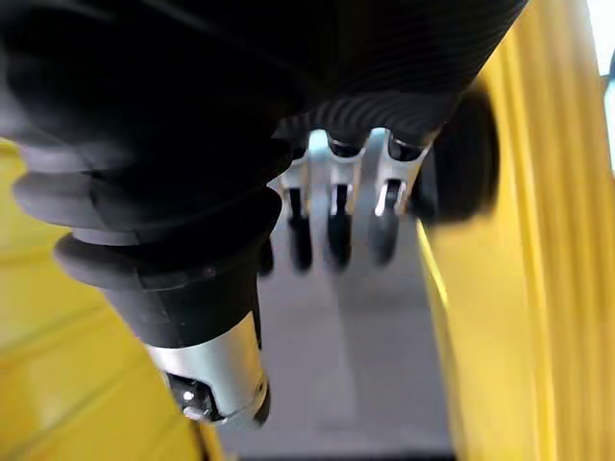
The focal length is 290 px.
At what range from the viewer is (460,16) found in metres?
0.056

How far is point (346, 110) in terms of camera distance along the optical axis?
0.077 m

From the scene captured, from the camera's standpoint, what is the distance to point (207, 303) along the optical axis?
0.225 feet

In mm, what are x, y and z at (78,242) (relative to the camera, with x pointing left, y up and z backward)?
(46, 0, -60)

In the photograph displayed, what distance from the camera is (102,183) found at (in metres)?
0.049

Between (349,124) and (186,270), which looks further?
(349,124)

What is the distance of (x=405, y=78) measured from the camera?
0.069 m

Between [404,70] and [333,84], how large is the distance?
17 millimetres

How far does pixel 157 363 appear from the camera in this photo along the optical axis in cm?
7.7

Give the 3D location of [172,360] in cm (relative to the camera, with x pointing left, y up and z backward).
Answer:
(3.2, -3.0, -7.4)

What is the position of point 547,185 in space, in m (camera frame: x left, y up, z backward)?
(-0.173, 0.039, -0.203)

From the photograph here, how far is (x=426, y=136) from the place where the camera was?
0.343ft

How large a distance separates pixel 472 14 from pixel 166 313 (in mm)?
88

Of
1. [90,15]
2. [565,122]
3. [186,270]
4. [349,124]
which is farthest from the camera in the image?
[565,122]

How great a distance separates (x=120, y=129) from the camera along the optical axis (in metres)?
0.044

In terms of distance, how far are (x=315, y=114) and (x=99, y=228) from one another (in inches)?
2.22

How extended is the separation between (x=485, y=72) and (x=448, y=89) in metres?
0.180

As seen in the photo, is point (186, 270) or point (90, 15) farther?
point (186, 270)

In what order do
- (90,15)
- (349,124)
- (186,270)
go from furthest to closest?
(349,124)
(186,270)
(90,15)

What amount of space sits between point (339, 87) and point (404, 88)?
0.018 meters

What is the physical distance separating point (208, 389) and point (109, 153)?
0.064m

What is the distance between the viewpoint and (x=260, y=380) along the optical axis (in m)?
0.119
